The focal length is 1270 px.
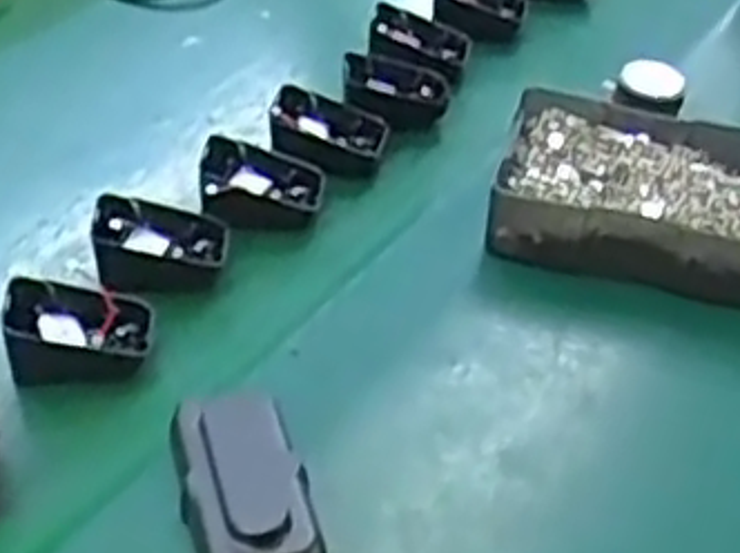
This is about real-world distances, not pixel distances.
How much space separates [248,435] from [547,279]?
0.701 ft

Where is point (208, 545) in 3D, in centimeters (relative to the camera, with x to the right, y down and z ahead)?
(-6.6, 11.0, 52.7)

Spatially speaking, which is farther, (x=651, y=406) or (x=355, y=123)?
(x=355, y=123)

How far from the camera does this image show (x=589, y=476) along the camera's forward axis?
1.968 feet

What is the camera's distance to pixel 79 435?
0.621 meters

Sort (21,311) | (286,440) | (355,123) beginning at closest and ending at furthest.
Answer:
(286,440)
(21,311)
(355,123)

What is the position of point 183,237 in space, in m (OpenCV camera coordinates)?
(-0.100, -0.021, 0.701)

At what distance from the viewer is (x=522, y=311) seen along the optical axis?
0.677 m

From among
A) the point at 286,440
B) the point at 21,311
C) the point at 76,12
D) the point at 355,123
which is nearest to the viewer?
the point at 286,440

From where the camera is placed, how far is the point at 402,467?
1.905 feet

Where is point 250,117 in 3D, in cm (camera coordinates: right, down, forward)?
(-7.7, -10.4, 83.9)

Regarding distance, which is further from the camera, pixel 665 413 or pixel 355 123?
pixel 355 123

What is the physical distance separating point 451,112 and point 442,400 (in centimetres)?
26.4

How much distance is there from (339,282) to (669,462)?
20.6cm

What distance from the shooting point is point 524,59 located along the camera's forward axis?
2.986ft

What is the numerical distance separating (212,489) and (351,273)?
0.201 m

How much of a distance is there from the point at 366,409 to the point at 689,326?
198 mm

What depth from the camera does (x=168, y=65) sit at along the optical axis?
94.1 cm

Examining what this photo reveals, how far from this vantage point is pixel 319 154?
765 mm

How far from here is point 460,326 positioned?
0.666 m

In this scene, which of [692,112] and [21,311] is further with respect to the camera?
[692,112]

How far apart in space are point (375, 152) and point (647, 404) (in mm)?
244

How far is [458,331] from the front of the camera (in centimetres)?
66.4
